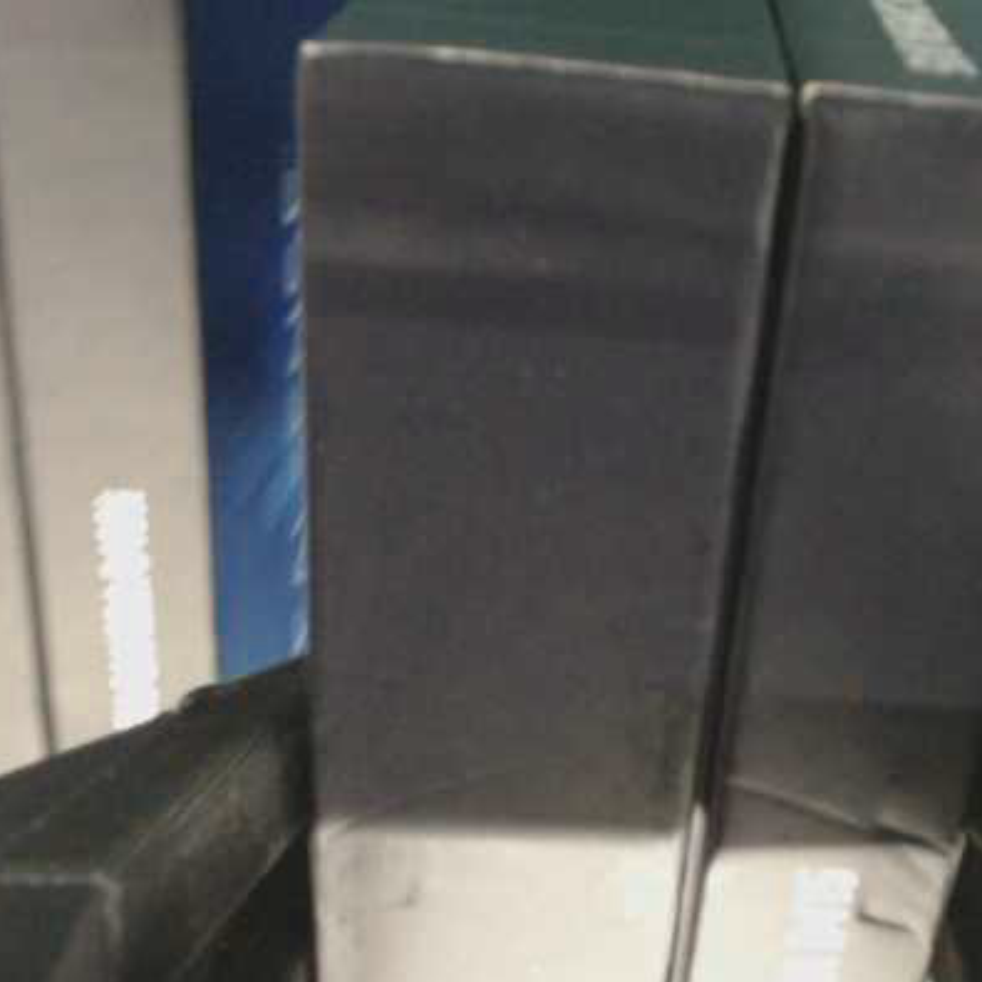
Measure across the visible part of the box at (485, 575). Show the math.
Actual size ~ 2.8 cm
Opposite edges: (316, 575), (725, 575)
Apparent size = 725 - 316 = 409 px
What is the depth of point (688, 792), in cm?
12.4
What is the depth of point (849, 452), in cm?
10.9
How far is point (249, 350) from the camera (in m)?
0.196
